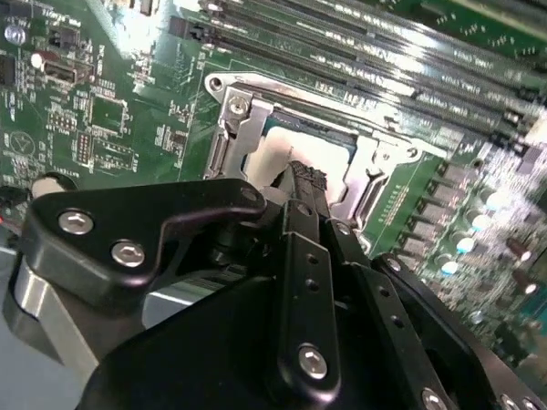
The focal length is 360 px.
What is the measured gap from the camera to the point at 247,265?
0.358ft

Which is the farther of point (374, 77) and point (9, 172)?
point (9, 172)

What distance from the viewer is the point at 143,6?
0.147 metres

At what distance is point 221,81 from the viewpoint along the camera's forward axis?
157 mm

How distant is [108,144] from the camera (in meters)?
0.174

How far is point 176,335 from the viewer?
0.064m

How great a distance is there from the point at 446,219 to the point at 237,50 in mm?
128

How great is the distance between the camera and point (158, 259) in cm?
7.3

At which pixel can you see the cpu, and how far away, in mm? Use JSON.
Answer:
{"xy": [282, 153], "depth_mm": 164}

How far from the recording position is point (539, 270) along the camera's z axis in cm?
18.5

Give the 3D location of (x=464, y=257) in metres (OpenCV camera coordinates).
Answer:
(0.102, 0.028, 0.191)

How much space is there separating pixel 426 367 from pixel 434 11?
4.50 inches

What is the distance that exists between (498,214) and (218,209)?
0.151 meters

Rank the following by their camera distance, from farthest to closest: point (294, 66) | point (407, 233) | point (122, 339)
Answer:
point (407, 233), point (294, 66), point (122, 339)

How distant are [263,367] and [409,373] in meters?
0.028

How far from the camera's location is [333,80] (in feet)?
0.504

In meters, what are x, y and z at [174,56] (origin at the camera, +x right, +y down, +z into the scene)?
(-0.042, -0.064, 0.155)

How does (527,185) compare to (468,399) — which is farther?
(527,185)
